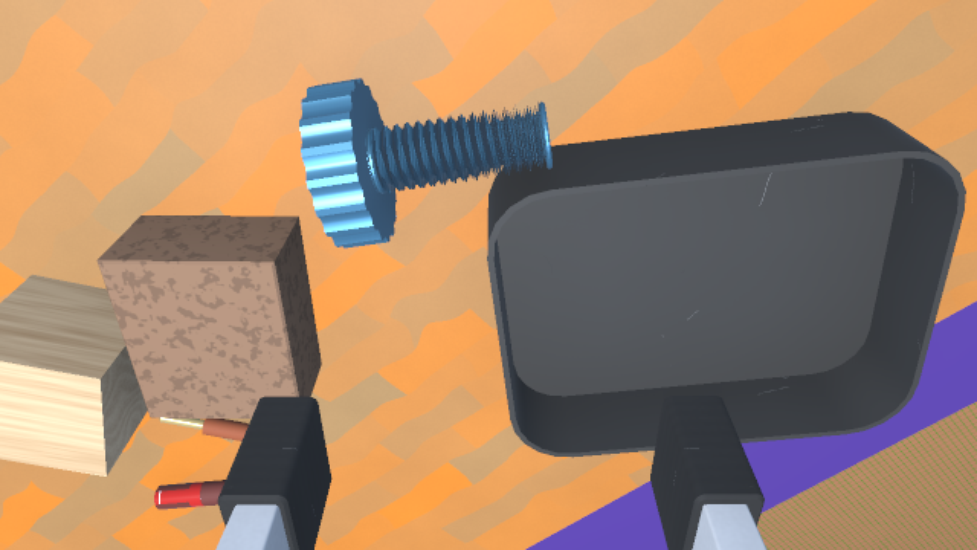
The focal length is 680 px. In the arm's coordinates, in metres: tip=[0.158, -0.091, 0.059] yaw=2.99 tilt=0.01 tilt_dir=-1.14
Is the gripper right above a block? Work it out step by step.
Block: at (64, 378)
Going straight down, the gripper lands at: (491, 157)
Offset right in the picture: about -0.135 m
Offset up in the picture: about -0.056 m
Picture right, in the arm's axes = (cos(yaw), sin(yaw)) = (cos(2.99), sin(2.99)) = (-0.989, 0.151)
Picture up, in the arm's axes = (-sin(yaw), cos(yaw)) = (-0.151, -0.989)
Move = offset right * picture right + offset up * picture up = -0.135 * (-0.989, 0.151) + (-0.056) * (-0.151, -0.989) = (0.142, 0.035) m
Target = tip + move = (0.158, -0.091) + (0.142, 0.035) = (0.300, -0.056) m
Distance to move = sqrt(0.142^2 + 0.035^2) = 0.146 m
Lined up (within 0.02 m)? 0.146 >= 0.02, so no
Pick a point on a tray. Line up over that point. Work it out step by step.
Tray: at (719, 278)
Going straight down, the gripper lands at: (491, 157)
Offset right in the picture: about 0.083 m
Offset up in the picture: about -0.045 m
Picture right, in the arm's axes = (cos(yaw), sin(yaw)) = (cos(2.99), sin(2.99)) = (-0.989, 0.151)
Picture up, in the arm's axes = (-sin(yaw), cos(yaw)) = (-0.151, -0.989)
Move = offset right * picture right + offset up * picture up = 0.083 * (-0.989, 0.151) + (-0.045) * (-0.151, -0.989) = (-0.075, 0.057) m
Target = tip + move = (0.158, -0.091) + (-0.075, 0.057) = (0.083, -0.034) m
Distance to move = sqrt((-0.075)^2 + 0.057^2) = 0.094 m
Lined up to begin with (within 0.02 m)? 0.094 >= 0.02, so no
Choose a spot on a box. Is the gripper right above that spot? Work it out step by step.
Box: at (214, 312)
Going straight down, the gripper lands at: (491, 157)
Offset right in the picture: about -0.089 m
Offset up in the picture: about -0.040 m
Picture right, in the arm's axes = (cos(yaw), sin(yaw)) = (cos(2.99), sin(2.99)) = (-0.989, 0.151)
Picture up, in the arm's axes = (-sin(yaw), cos(yaw)) = (-0.151, -0.989)
Move = offset right * picture right + offset up * picture up = -0.089 * (-0.989, 0.151) + (-0.040) * (-0.151, -0.989) = (0.094, 0.026) m
Target = tip + move = (0.158, -0.091) + (0.094, 0.026) = (0.252, -0.065) m
Distance to move = sqrt(0.094^2 + 0.026^2) = 0.098 m
Lined up (within 0.02 m)? 0.098 >= 0.02, so no
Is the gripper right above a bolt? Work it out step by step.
Bolt: at (399, 156)
Going straight down, the gripper lands at: (491, 157)
Offset right in the picture: about -0.025 m
Offset up in the picture: about 0.013 m
Picture right, in the arm's axes = (cos(yaw), sin(yaw)) = (cos(2.99), sin(2.99)) = (-0.989, 0.151)
Picture up, in the arm's axes = (-sin(yaw), cos(yaw)) = (-0.151, -0.989)
Move = offset right * picture right + offset up * picture up = -0.025 * (-0.989, 0.151) + 0.013 * (-0.151, -0.989) = (0.023, -0.017) m
Target = tip + move = (0.158, -0.091) + (0.023, -0.017) = (0.181, -0.108) m
Distance to move = sqrt(0.023^2 + (-0.017)^2) = 0.029 m
Lined up (within 0.02 m)? 0.029 >= 0.02, so no
